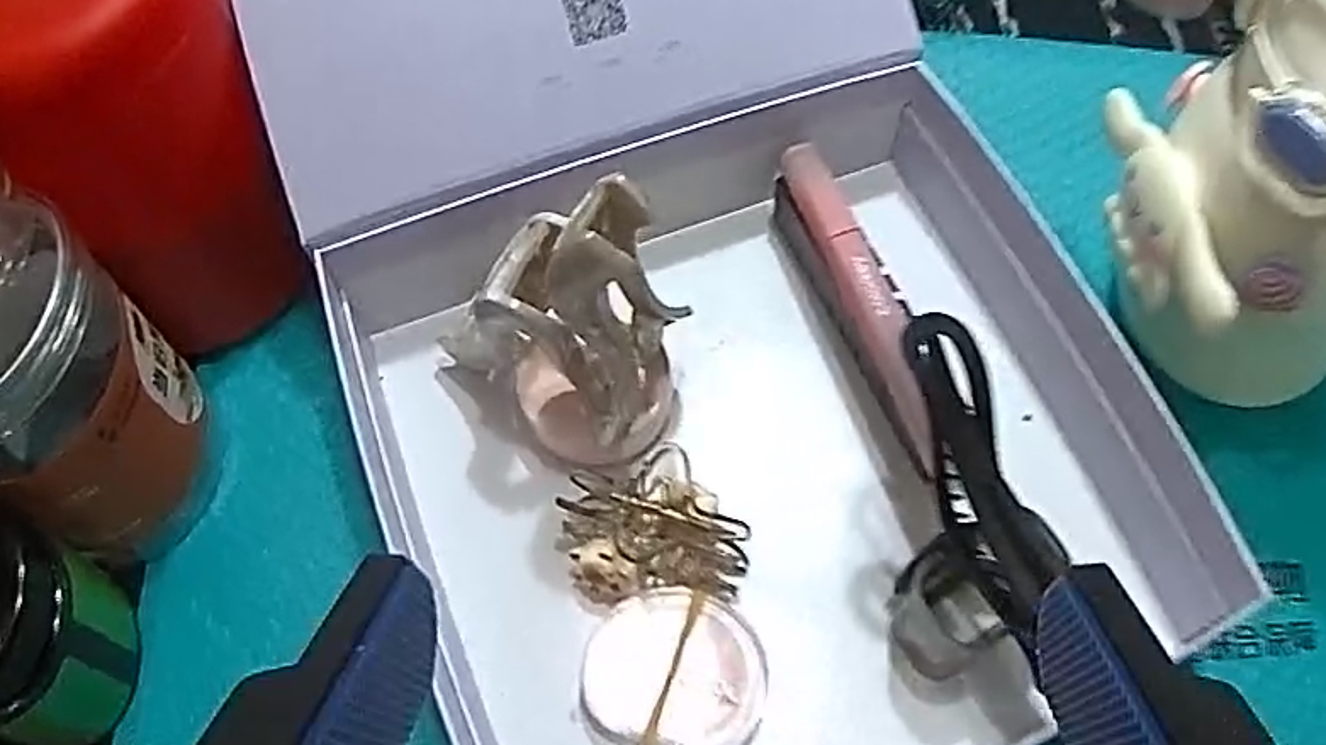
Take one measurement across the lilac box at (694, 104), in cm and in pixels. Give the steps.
Physical span: about 22.2 cm
Edge pixels: (314, 264), (911, 14)
Apparent span = sqrt((911 - 314)^2 + (264 - 14)^2) = 647 px
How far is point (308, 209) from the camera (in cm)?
31.1
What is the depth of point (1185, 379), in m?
0.350
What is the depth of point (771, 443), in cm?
34.4
